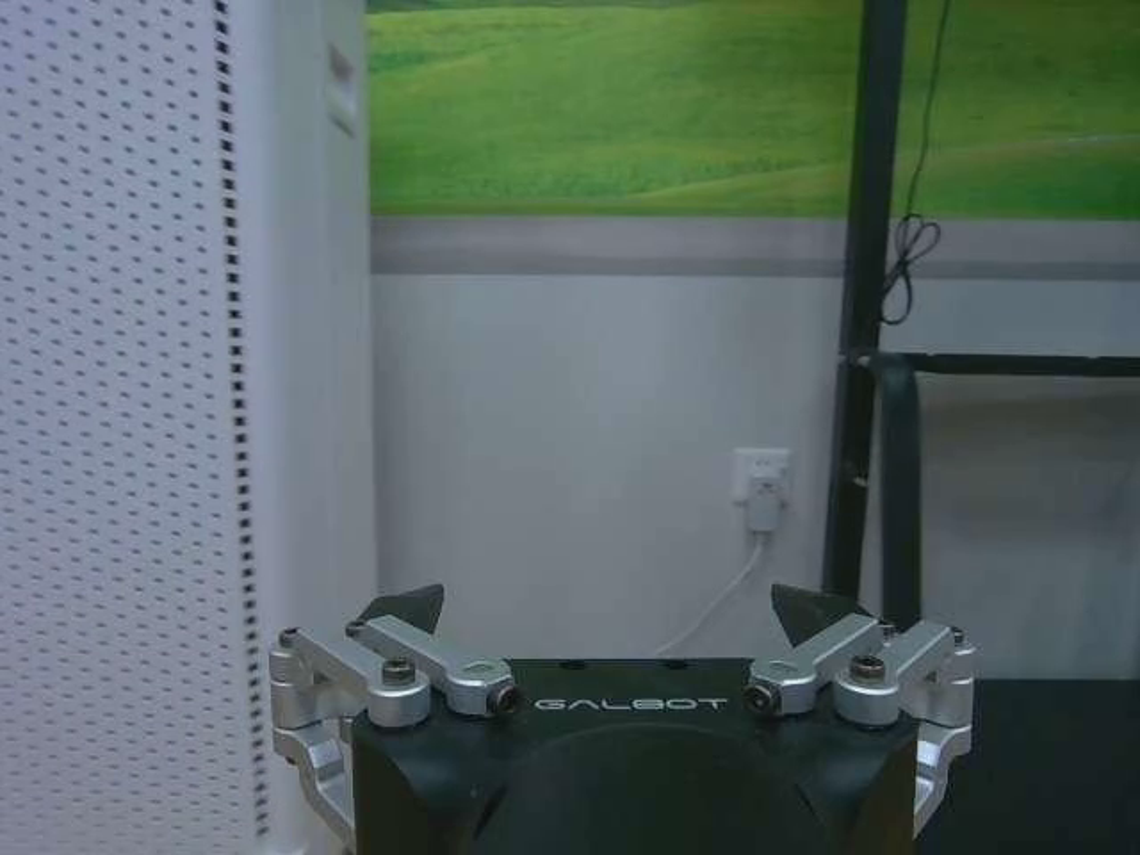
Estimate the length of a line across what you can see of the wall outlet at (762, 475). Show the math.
Actual span ≈ 8.2 cm
Edges: (732, 475), (788, 475)
Span in the image = 788 − 732 = 56 px
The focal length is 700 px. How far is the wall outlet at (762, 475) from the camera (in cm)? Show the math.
Depth = focal length × actual span ÷ span in the image = 700 × 8.2 ÷ 56 = 102.5 cm
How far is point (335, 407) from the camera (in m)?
0.69
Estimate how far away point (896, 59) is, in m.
0.85
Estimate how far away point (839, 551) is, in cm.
95.1
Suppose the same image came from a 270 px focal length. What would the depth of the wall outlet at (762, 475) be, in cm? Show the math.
Depth = focal length × actual span ÷ span in the image = 270 × 8.2 ÷ 56 = 39.5 cm
